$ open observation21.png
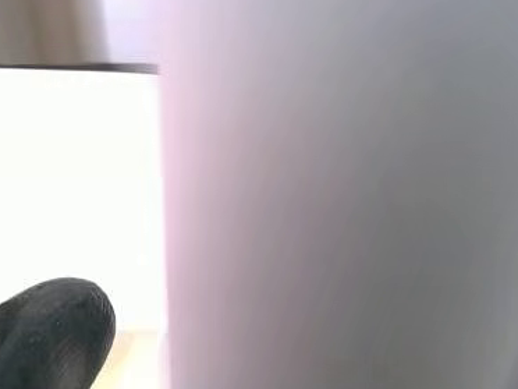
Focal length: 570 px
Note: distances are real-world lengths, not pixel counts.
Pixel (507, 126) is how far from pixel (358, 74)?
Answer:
1.3 centimeters
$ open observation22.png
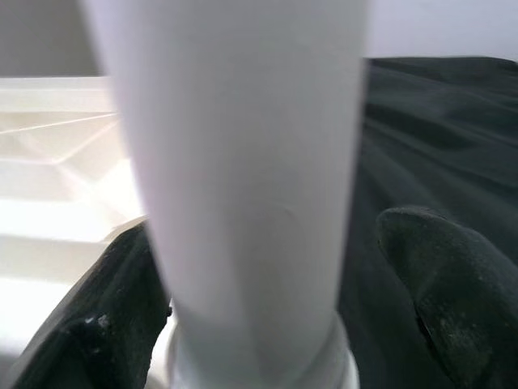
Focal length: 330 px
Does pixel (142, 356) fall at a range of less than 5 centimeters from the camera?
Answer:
No
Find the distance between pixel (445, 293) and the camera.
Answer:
6.8 centimeters
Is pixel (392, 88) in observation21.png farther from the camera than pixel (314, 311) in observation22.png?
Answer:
No
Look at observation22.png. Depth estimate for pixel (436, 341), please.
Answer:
7.2 centimeters
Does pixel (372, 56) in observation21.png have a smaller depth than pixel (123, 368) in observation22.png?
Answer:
Yes
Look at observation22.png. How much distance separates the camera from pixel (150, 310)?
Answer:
6.8 centimeters
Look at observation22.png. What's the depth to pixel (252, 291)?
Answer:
6.2 centimeters
